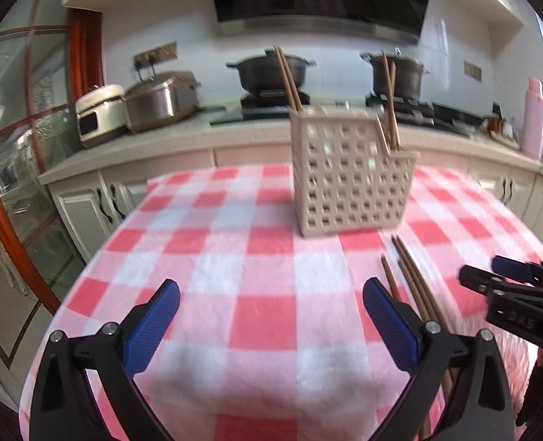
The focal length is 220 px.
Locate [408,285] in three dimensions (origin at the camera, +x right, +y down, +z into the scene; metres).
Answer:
(0.143, 0.068, 0.195)

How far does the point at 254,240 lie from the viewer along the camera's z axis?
11.04 inches

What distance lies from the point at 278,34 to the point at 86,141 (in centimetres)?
96.2

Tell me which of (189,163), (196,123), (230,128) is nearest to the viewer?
(230,128)

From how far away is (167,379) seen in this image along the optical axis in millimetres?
133

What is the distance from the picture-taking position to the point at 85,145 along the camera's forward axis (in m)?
0.67

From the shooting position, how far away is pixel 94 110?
0.59 metres

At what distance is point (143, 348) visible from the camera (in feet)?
0.22

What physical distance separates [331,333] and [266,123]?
43.8 cm

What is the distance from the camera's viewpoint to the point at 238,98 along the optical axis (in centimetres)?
93.8

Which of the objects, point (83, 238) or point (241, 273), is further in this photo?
point (83, 238)

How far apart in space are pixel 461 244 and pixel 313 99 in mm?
900

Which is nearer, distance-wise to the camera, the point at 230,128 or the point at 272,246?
the point at 272,246

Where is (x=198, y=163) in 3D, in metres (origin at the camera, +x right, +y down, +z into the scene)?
(-0.176, -0.139, 0.511)

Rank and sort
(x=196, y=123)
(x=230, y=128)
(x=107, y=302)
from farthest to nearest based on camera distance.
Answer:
1. (x=196, y=123)
2. (x=230, y=128)
3. (x=107, y=302)

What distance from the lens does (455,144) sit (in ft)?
1.39

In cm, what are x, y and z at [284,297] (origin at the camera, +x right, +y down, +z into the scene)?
(1.3, 7.3, 20.3)

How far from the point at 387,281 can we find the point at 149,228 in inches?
13.35

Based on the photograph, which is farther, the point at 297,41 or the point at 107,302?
the point at 297,41

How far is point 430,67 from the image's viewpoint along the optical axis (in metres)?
0.75

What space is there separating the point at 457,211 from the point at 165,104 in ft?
2.81

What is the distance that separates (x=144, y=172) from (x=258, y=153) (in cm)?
31.8

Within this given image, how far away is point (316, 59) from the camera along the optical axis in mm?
817
